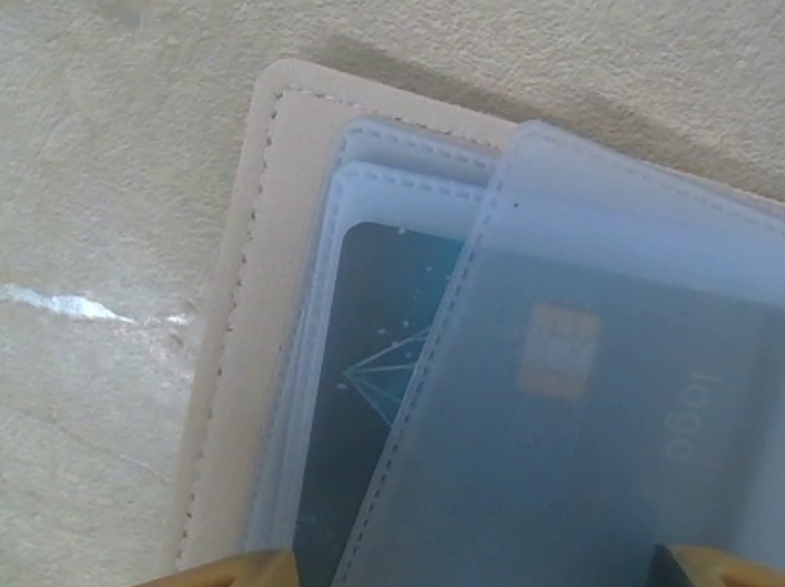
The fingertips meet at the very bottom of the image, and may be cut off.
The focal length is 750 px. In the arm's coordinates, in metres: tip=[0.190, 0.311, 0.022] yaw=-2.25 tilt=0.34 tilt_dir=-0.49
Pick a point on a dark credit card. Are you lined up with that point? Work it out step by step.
Dark credit card: pixel (592, 413)
Going straight down, the gripper lands at: (478, 577)
Error right in the picture ≈ 0.014 m
Error up in the picture ≈ 0.023 m
Picture right, in the arm's axes = (cos(yaw), sin(yaw)) = (cos(-2.25), sin(-2.25)) = (-0.628, -0.778)
Picture up, in the arm's axes = (-sin(yaw), cos(yaw)) = (0.778, -0.628)
Move = error right · picture right + error up · picture up = 0.014 · (-0.628, -0.778) + 0.023 · (0.778, -0.628) = (0.009, -0.025) m
New position = tip + move = (0.190, 0.311) + (0.009, -0.025) = (0.199, 0.286) m
Length of the move = √(0.009² + (-0.025)²) = 0.027 m
Lined up (within 0.02 m)? 0.027 ≥ 0.02, so no
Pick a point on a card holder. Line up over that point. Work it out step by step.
Card holder: pixel (230, 356)
Going straight down, the gripper lands at: (478, 577)
Error right in the picture ≈ -0.035 m
Error up in the picture ≈ 0.027 m
Picture right, in the arm's axes = (cos(yaw), sin(yaw)) = (cos(-2.25), sin(-2.25)) = (-0.628, -0.778)
Picture up, in the arm's axes = (-sin(yaw), cos(yaw)) = (0.778, -0.628)
Move = error right · picture right + error up · picture up = -0.035 · (-0.628, -0.778) + 0.027 · (0.778, -0.628) = (0.043, 0.010) m
New position = tip + move = (0.190, 0.311) + (0.043, 0.010) = (0.233, 0.321) m
Length of the move = √(0.043² + 0.010²) = 0.044 m
Lined up before moving (within 0.02 m)? 0.044 ≥ 0.02, so no
